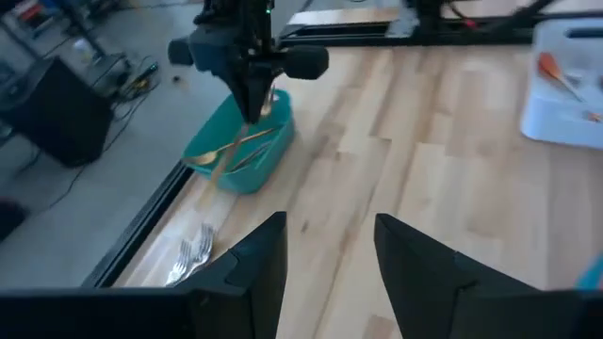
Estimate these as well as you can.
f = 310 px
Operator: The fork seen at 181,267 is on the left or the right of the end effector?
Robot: left
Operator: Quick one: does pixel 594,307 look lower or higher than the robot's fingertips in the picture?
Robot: lower
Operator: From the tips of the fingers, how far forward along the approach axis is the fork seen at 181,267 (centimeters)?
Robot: 30.4 cm
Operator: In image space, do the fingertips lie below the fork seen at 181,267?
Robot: no
